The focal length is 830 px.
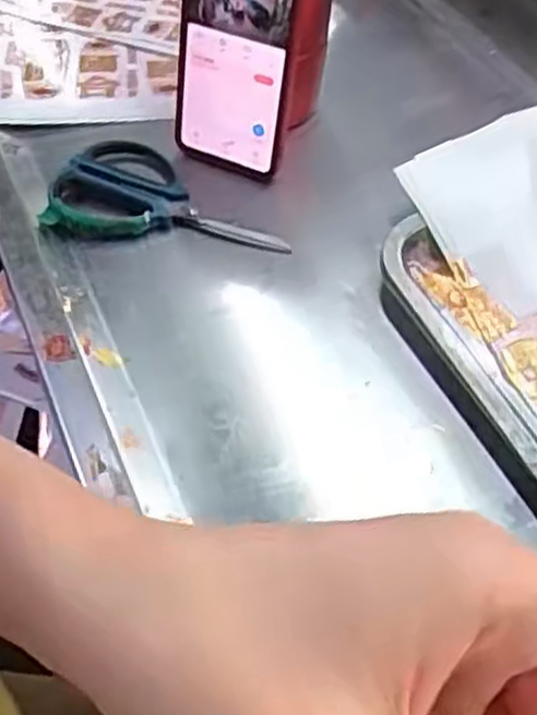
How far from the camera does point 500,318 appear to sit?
0.494 meters

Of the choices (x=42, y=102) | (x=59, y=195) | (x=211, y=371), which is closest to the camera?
(x=211, y=371)

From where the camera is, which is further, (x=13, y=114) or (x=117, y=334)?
(x=13, y=114)

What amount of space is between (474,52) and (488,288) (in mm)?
266

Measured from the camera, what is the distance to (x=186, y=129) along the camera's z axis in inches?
22.65

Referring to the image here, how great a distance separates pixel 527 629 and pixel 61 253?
1.371ft

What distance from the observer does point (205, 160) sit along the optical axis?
0.580 meters

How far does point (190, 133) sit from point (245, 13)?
3.85 inches

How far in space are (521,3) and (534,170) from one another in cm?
20.0

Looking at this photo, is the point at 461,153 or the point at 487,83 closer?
the point at 461,153

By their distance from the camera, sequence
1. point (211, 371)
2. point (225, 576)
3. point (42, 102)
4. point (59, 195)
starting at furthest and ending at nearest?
point (42, 102), point (59, 195), point (211, 371), point (225, 576)

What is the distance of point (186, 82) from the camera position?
1.834 ft

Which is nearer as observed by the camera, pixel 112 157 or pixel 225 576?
pixel 225 576

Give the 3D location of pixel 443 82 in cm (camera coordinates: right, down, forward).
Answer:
(14.1, -22.1, 65.2)

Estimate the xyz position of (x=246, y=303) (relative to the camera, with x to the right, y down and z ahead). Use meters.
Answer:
(-0.014, -0.033, 0.503)

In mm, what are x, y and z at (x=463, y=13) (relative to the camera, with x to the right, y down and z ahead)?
(176, -311, 731)

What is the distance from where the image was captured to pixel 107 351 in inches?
18.77

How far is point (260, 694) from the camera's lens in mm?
161

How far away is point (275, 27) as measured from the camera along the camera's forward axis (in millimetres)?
504

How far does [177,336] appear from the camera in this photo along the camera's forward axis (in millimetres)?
489

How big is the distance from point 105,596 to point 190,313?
13.32 inches

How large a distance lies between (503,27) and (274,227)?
0.294m

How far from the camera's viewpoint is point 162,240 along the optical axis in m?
0.530
